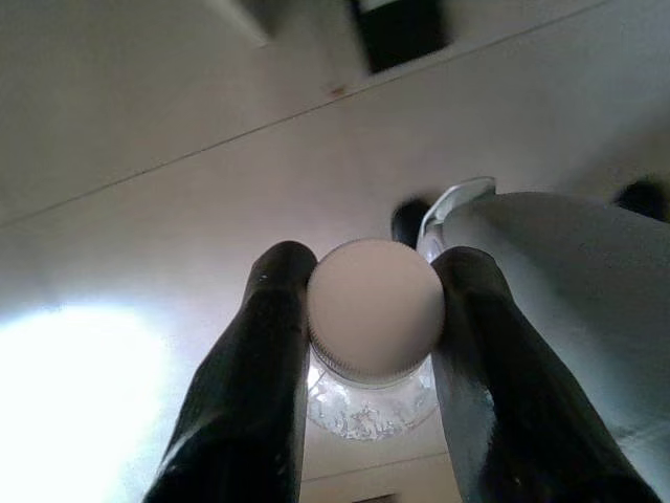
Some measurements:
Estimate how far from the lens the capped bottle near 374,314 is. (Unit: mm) 84mm
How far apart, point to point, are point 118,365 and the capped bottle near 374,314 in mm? 837mm
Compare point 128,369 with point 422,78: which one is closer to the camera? Point 422,78
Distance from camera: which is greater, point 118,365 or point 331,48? Point 118,365
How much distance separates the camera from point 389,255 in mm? 89mm
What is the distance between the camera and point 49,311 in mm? 783mm
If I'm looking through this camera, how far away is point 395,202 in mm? 647mm
